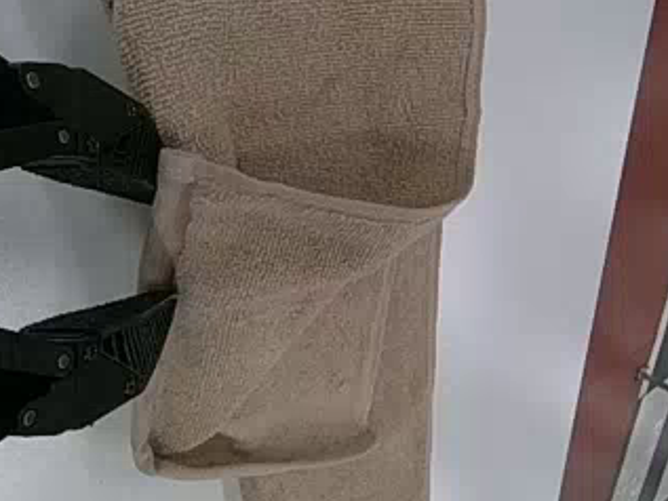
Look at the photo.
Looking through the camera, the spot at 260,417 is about 27.7 cm away.
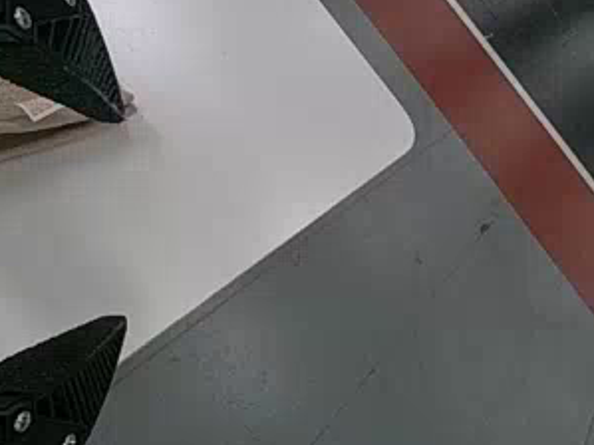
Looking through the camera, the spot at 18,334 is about 21.5 cm away.
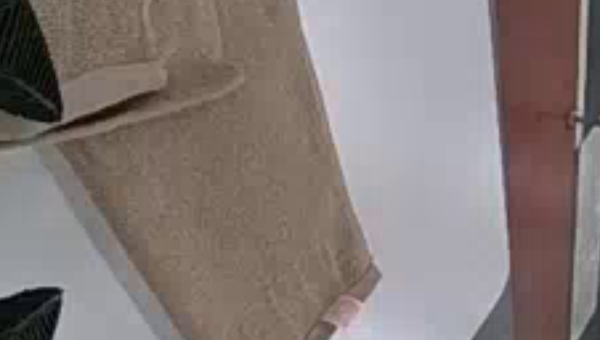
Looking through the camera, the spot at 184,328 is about 32.5 cm away.
